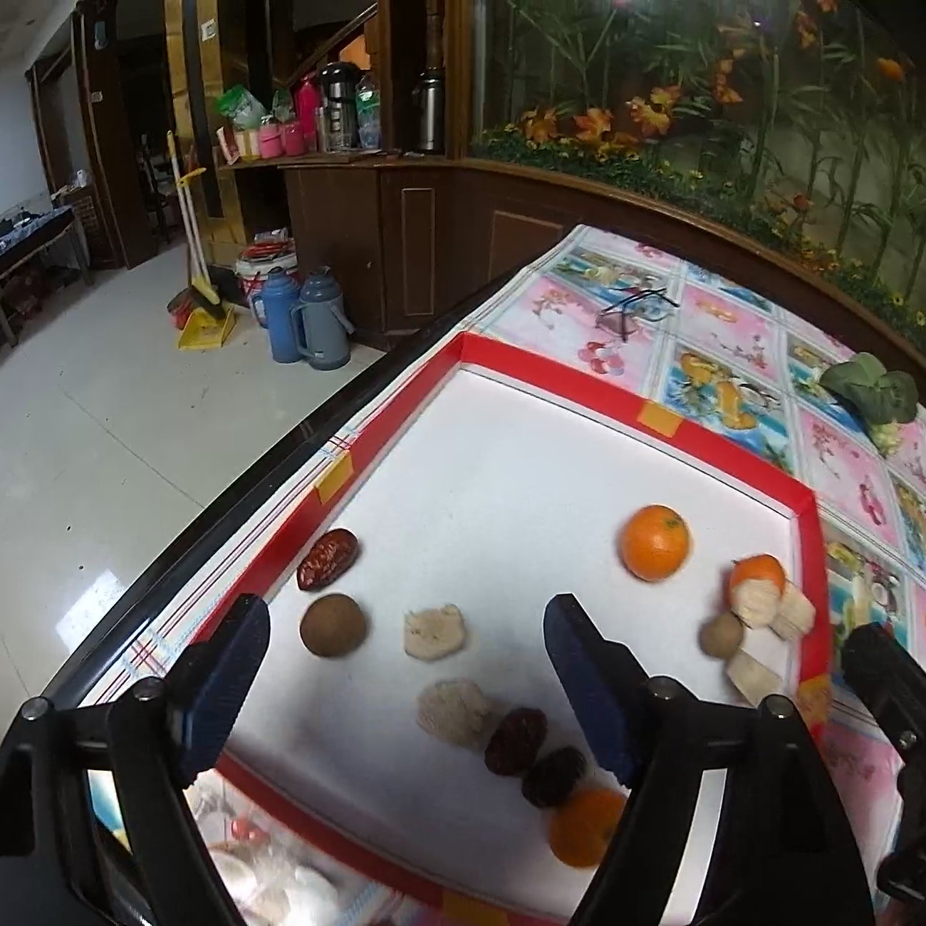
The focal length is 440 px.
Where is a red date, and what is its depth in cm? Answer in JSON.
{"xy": [334, 551], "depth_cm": 18.1}
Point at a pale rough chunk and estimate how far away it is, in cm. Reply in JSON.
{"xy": [433, 635], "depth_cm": 16.8}
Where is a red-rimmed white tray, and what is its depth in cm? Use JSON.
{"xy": [488, 486], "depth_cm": 22.1}
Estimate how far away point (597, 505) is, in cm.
21.3
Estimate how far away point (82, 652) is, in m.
0.167
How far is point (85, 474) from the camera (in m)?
1.282
